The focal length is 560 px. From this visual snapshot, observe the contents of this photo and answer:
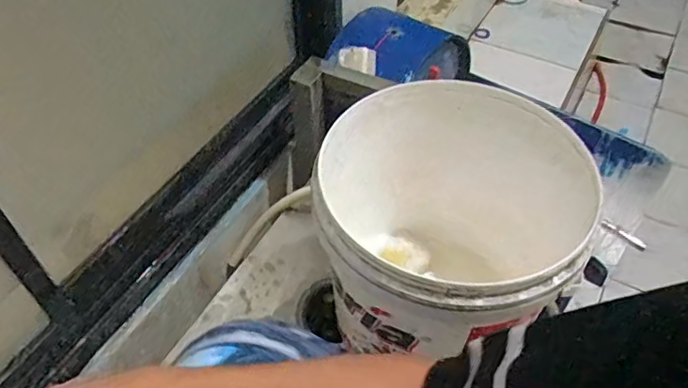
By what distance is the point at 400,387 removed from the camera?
1.335 feet

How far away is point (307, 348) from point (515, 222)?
1.261 ft

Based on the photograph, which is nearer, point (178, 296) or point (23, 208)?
point (178, 296)

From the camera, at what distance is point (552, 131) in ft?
2.23

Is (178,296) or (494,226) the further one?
(178,296)

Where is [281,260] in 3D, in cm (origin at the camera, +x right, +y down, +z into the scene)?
(-10.0, 10.7, 90.4)

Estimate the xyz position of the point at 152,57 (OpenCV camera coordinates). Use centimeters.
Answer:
(-40.5, -28.9, 118.0)

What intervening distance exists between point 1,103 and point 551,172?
1.06m

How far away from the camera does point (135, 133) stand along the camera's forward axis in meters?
1.26

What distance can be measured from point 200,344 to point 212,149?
0.44 m

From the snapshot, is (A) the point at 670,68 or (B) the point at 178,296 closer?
(B) the point at 178,296

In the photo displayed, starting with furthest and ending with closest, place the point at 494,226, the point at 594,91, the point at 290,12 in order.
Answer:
the point at 594,91
the point at 290,12
the point at 494,226

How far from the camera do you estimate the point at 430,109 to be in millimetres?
721

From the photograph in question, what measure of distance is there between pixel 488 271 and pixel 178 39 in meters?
0.77

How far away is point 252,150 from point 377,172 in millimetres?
278

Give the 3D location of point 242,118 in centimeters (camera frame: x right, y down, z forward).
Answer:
(-17.2, -12.8, 95.6)

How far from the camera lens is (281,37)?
1154 mm

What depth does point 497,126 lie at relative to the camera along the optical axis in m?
0.73

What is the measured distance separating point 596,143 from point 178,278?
803 millimetres

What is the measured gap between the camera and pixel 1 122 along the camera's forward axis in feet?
3.74

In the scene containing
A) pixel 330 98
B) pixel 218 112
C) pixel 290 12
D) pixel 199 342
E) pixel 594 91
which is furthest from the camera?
pixel 594 91

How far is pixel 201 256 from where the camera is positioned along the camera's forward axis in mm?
978

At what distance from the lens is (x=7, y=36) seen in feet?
3.58
